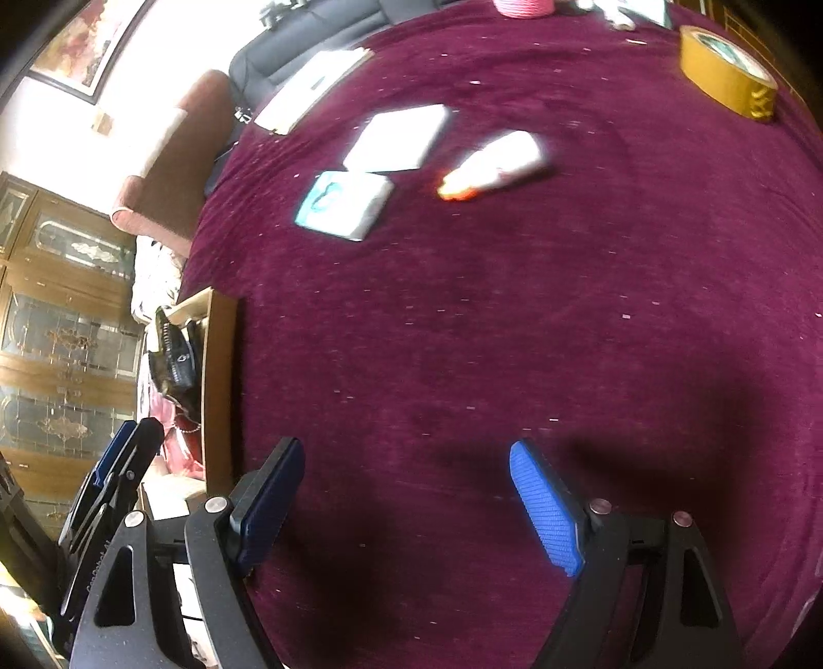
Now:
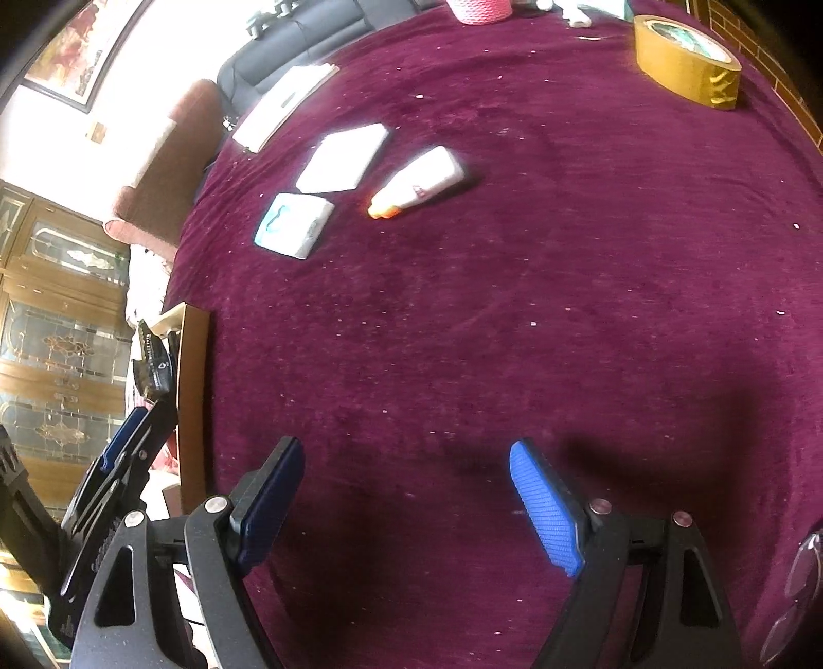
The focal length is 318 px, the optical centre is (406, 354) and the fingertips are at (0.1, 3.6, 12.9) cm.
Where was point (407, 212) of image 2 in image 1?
[482, 196]
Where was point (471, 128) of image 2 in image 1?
[540, 117]
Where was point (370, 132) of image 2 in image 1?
[430, 111]
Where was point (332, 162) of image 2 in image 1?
[387, 140]
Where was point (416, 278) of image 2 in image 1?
[500, 264]
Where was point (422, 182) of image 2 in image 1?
[503, 165]
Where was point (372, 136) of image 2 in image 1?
[433, 115]
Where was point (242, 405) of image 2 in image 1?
[282, 402]
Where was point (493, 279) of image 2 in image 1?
[581, 269]
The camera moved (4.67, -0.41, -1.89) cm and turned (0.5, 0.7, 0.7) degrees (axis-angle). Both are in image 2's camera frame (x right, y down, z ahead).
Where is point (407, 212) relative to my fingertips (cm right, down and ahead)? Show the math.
Match in image 1: (482, 196)
Lens distortion: too large to triangulate
Depth by eye: about 21.3 cm
Right of the camera: about 0.1 cm
Down from the camera: about -10.2 cm
From the fingertips = (right, down, depth) - fingertips = (0.1, -10.2, 21.3) - (0.1, 3.6, 12.9) = (0.0, -13.8, 8.4) cm
Between the fingers? no
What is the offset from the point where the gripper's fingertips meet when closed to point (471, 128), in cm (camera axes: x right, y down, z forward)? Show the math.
Match in image 1: (540, 117)
Lens distortion: too large to triangulate
Depth by eye: about 20.2 cm
Right of the camera: about 5.2 cm
Down from the camera: about -18.1 cm
From the fingertips = (right, down, depth) - fingertips = (5.2, -18.1, 20.2) - (0.1, 3.6, 12.9) = (5.1, -21.7, 7.3) cm
Between the fingers? no
